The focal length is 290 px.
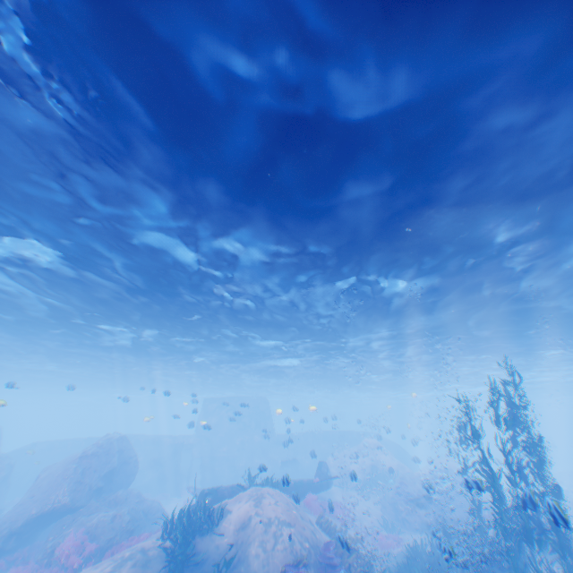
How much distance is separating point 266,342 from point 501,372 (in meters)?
29.3

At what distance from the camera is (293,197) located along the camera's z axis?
8961mm

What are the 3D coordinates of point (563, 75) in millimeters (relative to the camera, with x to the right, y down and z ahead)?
(5682, -4324, 5875)

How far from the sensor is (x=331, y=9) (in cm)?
499

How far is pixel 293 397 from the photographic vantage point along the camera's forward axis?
57156 millimetres

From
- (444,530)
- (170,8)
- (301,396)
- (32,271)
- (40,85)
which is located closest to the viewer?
(170,8)

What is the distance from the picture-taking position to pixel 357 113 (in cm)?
660

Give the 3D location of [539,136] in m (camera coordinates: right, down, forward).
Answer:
(6.24, -3.70, 7.07)

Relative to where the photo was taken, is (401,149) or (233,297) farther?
(233,297)

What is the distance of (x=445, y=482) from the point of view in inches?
781

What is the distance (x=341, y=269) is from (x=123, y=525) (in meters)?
17.6

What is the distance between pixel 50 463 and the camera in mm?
31547

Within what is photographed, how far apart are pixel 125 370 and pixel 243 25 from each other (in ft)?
122

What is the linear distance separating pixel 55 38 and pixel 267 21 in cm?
401

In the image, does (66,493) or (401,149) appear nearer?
(401,149)

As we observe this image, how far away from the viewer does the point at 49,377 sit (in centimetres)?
3897

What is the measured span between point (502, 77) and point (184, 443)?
41360mm

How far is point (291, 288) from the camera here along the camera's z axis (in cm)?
1459

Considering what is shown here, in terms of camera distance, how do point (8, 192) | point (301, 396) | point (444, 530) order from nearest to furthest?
point (8, 192)
point (444, 530)
point (301, 396)

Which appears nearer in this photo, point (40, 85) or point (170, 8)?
point (170, 8)

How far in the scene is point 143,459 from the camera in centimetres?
3309

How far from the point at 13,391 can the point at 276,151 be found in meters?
72.0

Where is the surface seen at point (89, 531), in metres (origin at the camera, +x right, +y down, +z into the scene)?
(-10.20, 12.65, 14.80)
